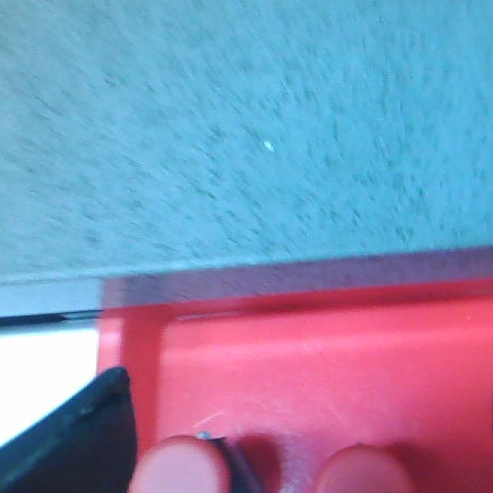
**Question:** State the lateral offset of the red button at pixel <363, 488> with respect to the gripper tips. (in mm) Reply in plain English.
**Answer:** The left/right gap between the gripper fingers and the red button at pixel <363, 488> measures 15 mm right.

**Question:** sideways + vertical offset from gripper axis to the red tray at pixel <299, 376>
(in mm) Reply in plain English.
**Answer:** To line the gripper up with the red tray at pixel <299, 376> in its own frame, it should move 10 mm left and 88 mm down.

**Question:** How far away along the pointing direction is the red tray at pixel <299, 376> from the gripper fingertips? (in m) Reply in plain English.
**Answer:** Along the tool axis, the red tray at pixel <299, 376> sits beyond the tool tip by 0.145 m.

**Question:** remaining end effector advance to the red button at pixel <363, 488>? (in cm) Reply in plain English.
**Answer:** In the gripper's forward direction, the gap from the tips to the red button at pixel <363, 488> measures 5.4 cm.

